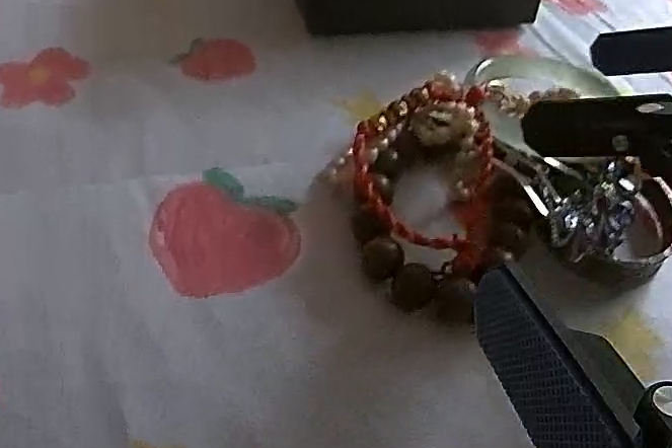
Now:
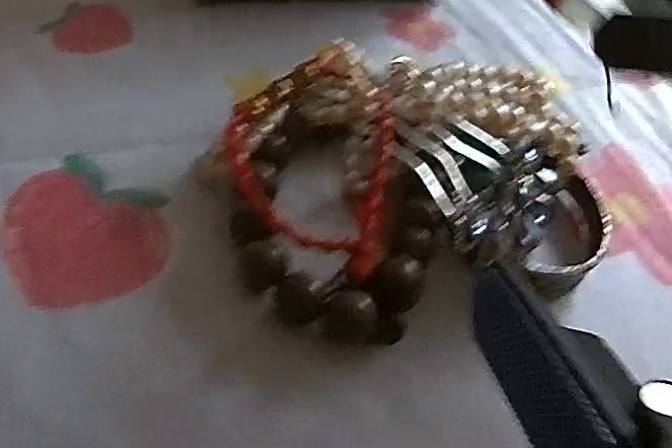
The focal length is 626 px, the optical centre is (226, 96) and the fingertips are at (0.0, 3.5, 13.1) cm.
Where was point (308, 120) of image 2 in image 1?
[420, 137]
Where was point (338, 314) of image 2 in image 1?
[446, 299]
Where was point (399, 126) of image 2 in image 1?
[499, 141]
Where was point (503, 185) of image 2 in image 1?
[589, 190]
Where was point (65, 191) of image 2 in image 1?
[206, 199]
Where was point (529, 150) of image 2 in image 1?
[611, 160]
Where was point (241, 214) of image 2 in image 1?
[361, 216]
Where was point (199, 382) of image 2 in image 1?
[326, 357]
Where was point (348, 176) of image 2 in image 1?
[455, 184]
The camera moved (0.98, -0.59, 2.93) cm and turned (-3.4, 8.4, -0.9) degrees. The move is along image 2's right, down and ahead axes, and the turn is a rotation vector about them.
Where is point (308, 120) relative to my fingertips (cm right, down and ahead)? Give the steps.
Match in image 1: (420, 137)
Lens distortion: small
Without the rotation = (420, 137) rotated by (3.4, -8.4, 0.9) degrees = (322, 101)
Parallax in y = 101 - 120 = -19 px
Pixels from centre = 101 - 96 = 5 px
Depth = (focal length · move down - pixels from centre · move ahead) / parallax = (626 · (-0.59) - 5 · 2.93) / (-19) = (-369.34 - 14.65) / (-19) = -383.99 / (-19) = 20.2 cm
Right of the camera = (x - centre x) · depth / focal length = (308 - 226) · 20.2 / 626 = 2.6 cm
Down from the camera = (y - centre y) · depth / focal length = (120 - 96) · 20.2 / 626 = 0.8 cm
Offset = (right, down, depth) - fingertips = (2.6, 0.8, 20.2) - (0.0, 3.5, 13.1) = (2.6, -2.7, 7.1) cm
Would the fingertips close on that exact spot? no
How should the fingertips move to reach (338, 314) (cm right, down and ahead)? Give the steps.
Match in image 1: (446, 299)
Lens distortion: too large to triangulate
Estimated depth ≈ 14.8 cm
Right of the camera ≈ 2.8 cm
Down from the camera ≈ 5.4 cm
Offset = (right, down, depth) - fingertips = (2.8, 5.4, 14.8) - (0.0, 3.5, 13.1) = (2.8, 1.9, 1.7) cm
Would the fingertips close on that exact spot? no
